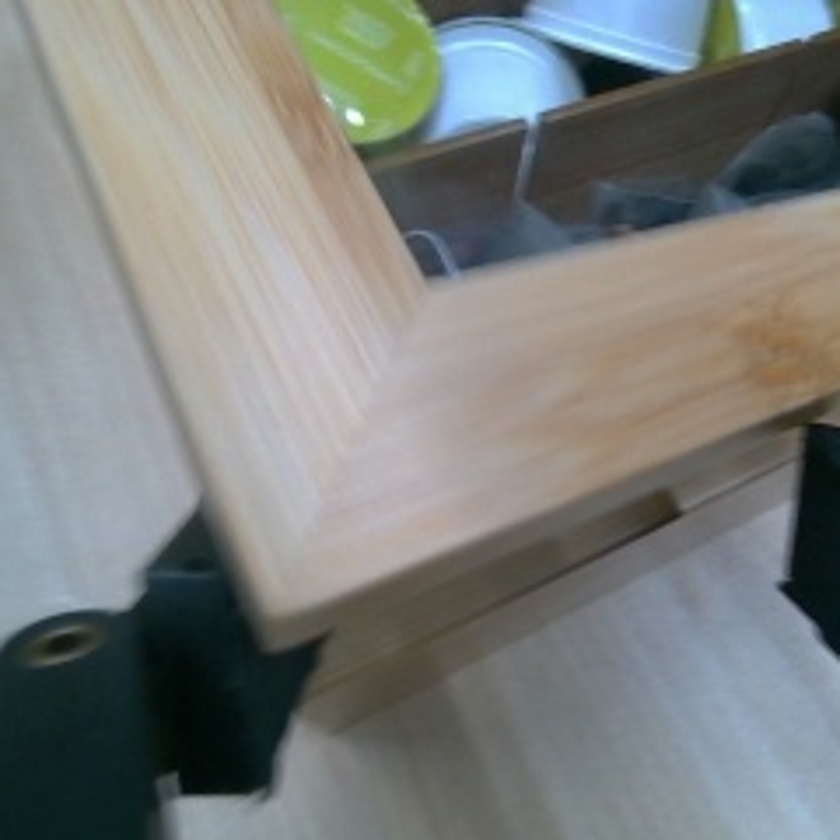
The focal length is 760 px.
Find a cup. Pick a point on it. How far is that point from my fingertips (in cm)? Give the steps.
Where the fingertips would meet: at (559, 464), depth ~ 11.2 cm
Cup: at (666, 43), depth ~ 18.0 cm
Ahead = object depth - fingertip depth = 18.0 - 11.2 = 6.8 cm
Right of the fingertips ~ 3.1 cm
Down from the fingertips ~ -9.6 cm
Total distance = sqrt(ahead**2 + right**2 + down**2) = sqrt(6.8**2 + 3.1**2 + (-9.6)**2) = 12.2 cm
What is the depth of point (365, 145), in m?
0.151
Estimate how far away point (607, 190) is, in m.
0.168
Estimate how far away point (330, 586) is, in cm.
6.4
